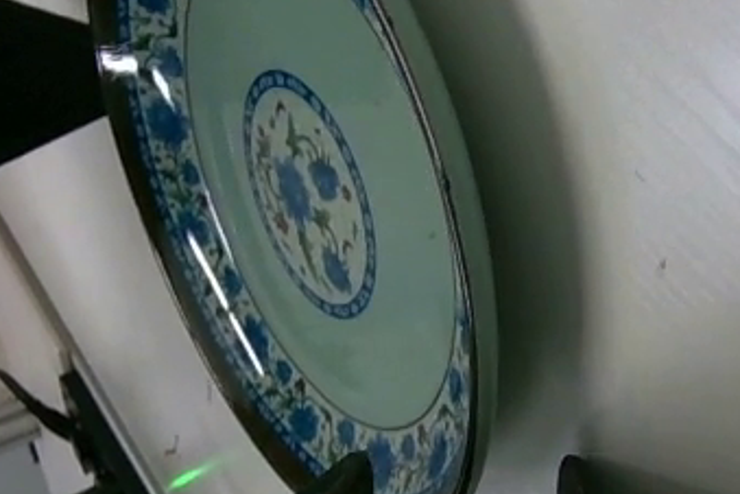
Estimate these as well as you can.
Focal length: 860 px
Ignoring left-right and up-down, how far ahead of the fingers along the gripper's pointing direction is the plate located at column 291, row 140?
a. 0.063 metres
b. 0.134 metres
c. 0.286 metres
a
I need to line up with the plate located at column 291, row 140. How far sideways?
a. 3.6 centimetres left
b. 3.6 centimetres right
a
